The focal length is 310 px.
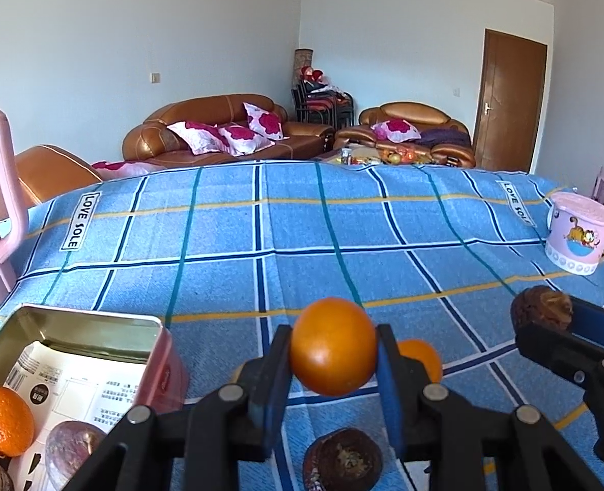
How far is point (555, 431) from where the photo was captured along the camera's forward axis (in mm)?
47

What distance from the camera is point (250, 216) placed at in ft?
1.107

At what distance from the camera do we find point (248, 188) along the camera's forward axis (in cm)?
36.6

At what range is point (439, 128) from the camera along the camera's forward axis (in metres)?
3.185

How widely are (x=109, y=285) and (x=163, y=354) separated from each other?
0.509ft

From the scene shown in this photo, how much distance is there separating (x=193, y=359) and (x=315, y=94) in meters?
3.944

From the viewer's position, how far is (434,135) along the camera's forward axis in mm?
3046

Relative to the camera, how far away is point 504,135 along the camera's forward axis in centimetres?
326.7

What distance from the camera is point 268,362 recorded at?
0.093 meters

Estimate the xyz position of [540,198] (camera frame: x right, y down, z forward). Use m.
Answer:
(0.398, -0.084, 0.407)

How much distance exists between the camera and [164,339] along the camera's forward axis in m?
0.155

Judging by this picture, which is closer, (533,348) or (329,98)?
(533,348)

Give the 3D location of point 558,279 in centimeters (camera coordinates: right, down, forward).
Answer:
(29.9, 3.8, 27.2)

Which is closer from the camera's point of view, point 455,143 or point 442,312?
point 442,312

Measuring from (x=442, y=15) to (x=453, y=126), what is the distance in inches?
63.29

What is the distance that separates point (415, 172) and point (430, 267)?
0.171 meters

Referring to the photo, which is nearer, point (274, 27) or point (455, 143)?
point (455, 143)

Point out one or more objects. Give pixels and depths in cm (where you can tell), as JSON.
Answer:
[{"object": "brown fruit", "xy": [70, 442]}, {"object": "pink cartoon tub", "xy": [578, 238], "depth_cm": 26.4}, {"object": "open pink tin", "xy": [88, 330], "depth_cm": 17.5}]
